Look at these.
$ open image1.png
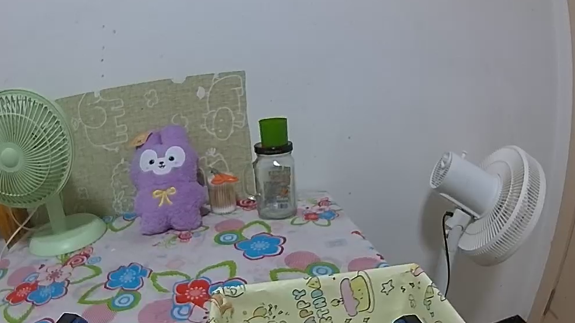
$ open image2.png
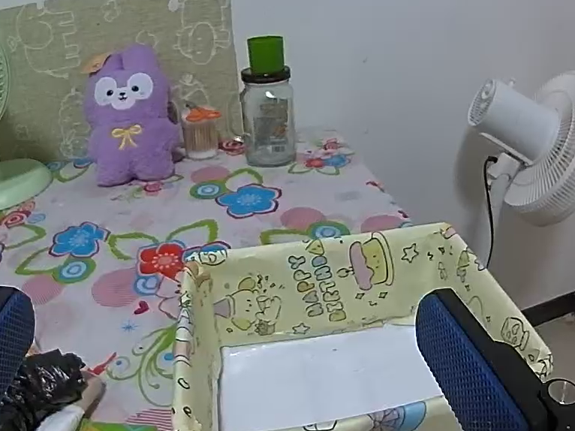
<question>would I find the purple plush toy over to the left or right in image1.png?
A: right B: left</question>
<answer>B: left</answer>
